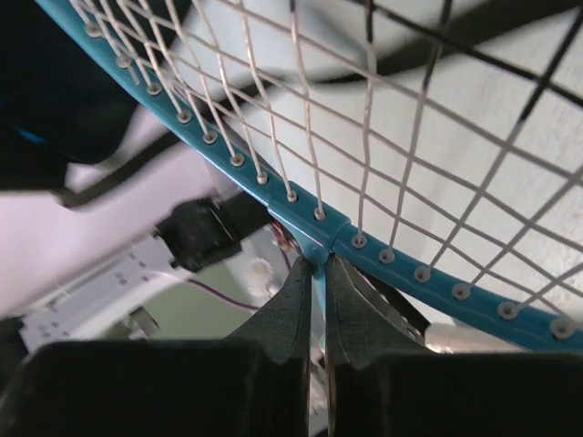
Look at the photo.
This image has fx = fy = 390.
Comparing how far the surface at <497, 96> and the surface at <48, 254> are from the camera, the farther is the surface at <48, 254>.
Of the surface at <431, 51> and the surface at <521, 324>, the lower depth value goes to the surface at <521, 324>.
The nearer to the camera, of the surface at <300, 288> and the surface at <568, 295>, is the surface at <300, 288>.
